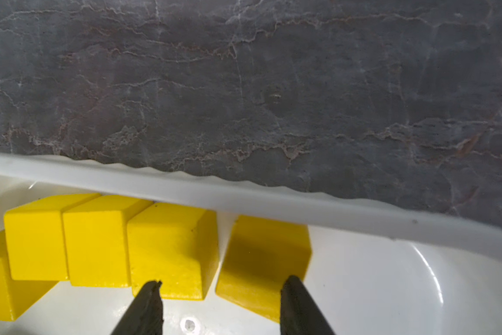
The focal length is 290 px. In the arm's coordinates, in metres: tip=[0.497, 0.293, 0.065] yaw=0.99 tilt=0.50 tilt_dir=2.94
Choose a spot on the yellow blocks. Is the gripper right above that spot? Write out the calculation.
Yellow blocks: pixel (96, 246)
Where the gripper would land: (228, 280)
Gap right in the image ≈ -0.056 m
Gap up in the image ≈ 0.007 m
Image right, in the arm's axes = (cos(yaw), sin(yaw)) = (cos(0.99), sin(0.99)) = (0.549, 0.836)
Image up, in the arm's axes = (-sin(yaw), cos(yaw)) = (-0.836, 0.549)
Move = gap right * image right + gap up * image up = -0.056 * (0.549, 0.836) + 0.007 * (-0.836, 0.549) = (-0.037, -0.043) m
Target = tip + move = (0.497, 0.293) + (-0.037, -0.043) = (0.460, 0.250) m
Distance to move = sqrt((-0.037)^2 + (-0.043)^2) = 0.057 m
Lined up (within 0.02 m)? 0.057 >= 0.02, so no
